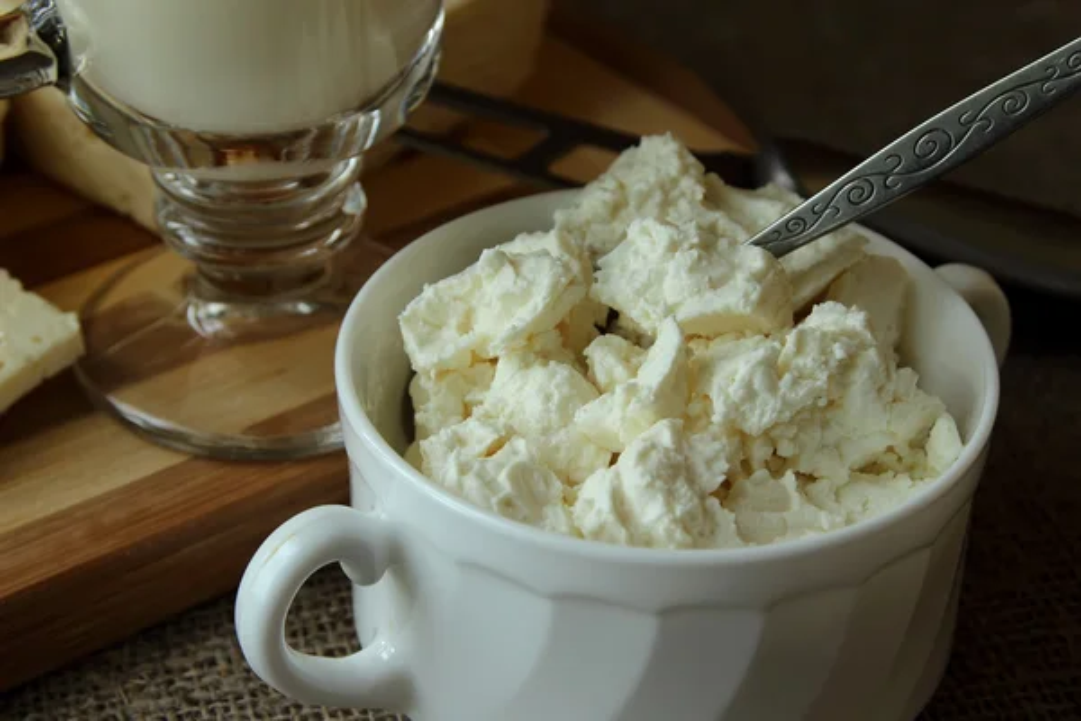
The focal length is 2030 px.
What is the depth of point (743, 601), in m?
0.323
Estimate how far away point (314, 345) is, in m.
0.436
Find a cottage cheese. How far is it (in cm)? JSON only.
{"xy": [671, 370], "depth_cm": 34.0}
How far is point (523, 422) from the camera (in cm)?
34.7
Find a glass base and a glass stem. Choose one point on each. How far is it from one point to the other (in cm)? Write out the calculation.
Glass base: pixel (217, 361), depth ≈ 43.1 cm
Glass stem: pixel (260, 228), depth ≈ 42.6 cm
Gap across the image ≈ 3.0 cm
Depth gap = 43.1 - 42.6 = 0.5 cm
Total distance = √(gap across the image² + depth gap²) = √(3.0² + 0.5²) = 3.0 cm
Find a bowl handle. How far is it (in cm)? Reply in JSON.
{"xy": [280, 592], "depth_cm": 33.3}
